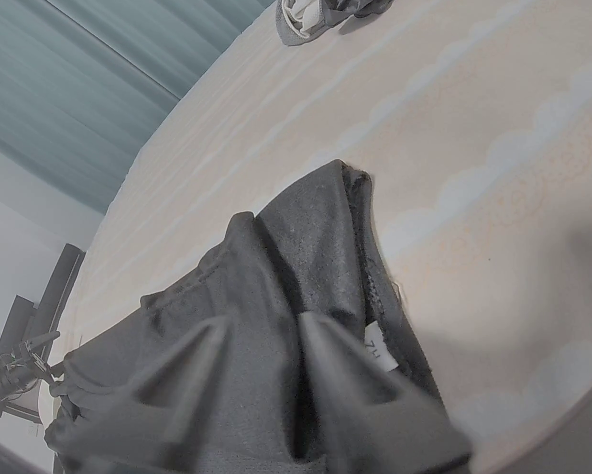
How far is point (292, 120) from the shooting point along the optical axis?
20.9 cm

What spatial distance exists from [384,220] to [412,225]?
14 mm

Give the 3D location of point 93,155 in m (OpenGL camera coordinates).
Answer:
(-1.687, 0.623, -1.564)

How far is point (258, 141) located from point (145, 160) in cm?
82.3

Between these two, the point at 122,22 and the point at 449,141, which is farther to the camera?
the point at 122,22

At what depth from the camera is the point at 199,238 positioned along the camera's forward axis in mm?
229

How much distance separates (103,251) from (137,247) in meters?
0.385

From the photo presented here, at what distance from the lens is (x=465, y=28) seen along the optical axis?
115 mm

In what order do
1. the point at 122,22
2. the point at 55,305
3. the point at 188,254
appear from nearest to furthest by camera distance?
the point at 188,254 < the point at 122,22 < the point at 55,305

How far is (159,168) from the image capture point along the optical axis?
516 millimetres

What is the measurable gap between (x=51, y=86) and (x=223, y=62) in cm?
157.3

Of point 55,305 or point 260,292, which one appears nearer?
point 260,292

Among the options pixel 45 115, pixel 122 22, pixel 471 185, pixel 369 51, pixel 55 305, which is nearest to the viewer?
pixel 471 185

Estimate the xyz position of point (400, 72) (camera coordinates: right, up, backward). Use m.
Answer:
(0.077, 0.110, -0.144)

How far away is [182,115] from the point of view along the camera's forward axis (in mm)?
694

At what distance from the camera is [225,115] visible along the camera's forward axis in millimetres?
344

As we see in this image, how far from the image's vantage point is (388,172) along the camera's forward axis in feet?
0.415

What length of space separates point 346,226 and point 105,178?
8.064ft

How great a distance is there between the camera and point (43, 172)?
61.03 inches

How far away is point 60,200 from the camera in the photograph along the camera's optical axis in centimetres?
174.6

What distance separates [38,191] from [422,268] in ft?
9.528

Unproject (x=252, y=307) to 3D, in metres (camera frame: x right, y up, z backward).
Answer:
(-0.020, -0.034, -0.119)

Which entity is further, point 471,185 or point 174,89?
point 174,89
